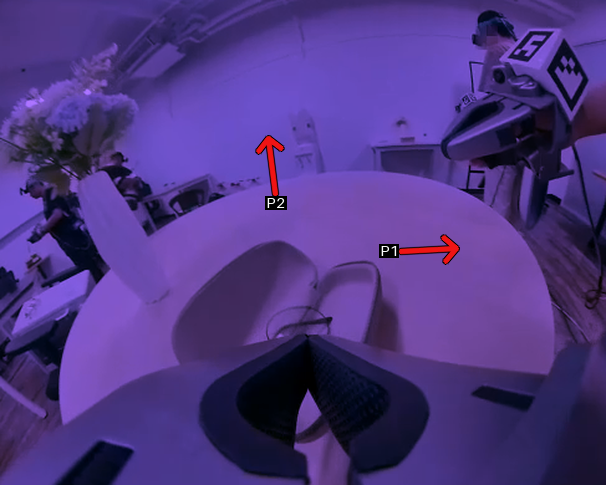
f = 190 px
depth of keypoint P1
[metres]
0.22
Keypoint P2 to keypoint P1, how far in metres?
2.76
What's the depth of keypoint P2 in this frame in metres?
2.43
